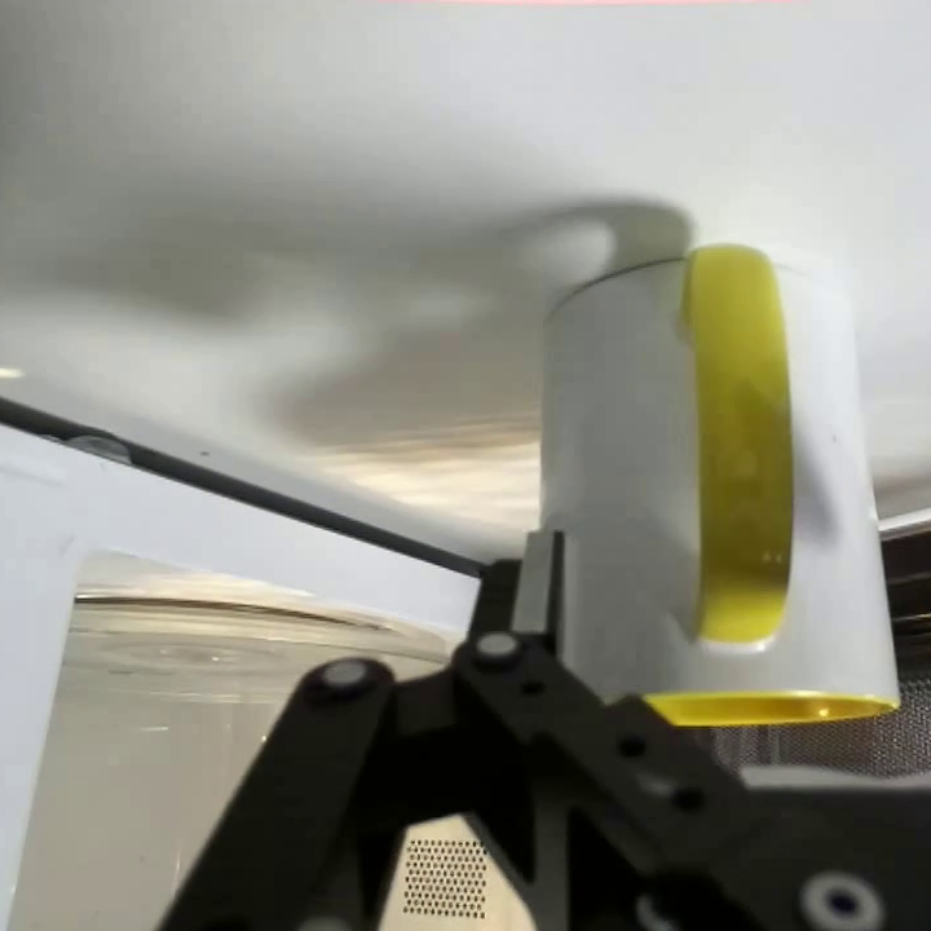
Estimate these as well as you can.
Actual length of the yellow handle, please.
(A) 36 mm
(B) 78 mm
(B) 78 mm
Do you know how wide the yellow handle is?
17 mm
Distance of the yellow handle from the lens?
(A) 94 mm
(B) 169 mm
(B) 169 mm
